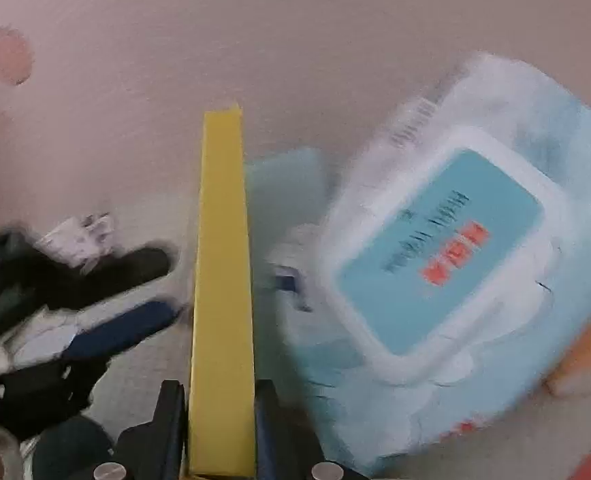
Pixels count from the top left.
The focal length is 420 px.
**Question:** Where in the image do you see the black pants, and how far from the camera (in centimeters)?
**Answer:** I'd need a view that shows the black pants, and this one doesn't.

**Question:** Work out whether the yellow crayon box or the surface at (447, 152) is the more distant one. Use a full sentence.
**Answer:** As for the yellow crayon box and the surface at (447, 152), the farther away is the surface at (447, 152).

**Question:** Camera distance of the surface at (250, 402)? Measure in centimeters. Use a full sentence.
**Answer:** As far as I can tell, the surface at (250, 402) is 10.7 cm from the camera.

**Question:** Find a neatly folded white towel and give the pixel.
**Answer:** I can't tell, because I don't see any neatly folded white towel.

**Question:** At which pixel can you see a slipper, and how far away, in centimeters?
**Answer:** I don't see a slipper.

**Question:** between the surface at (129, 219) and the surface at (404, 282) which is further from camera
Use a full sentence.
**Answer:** For the surface at (129, 219) versus the surface at (404, 282), the deeper object is the surface at (129, 219).

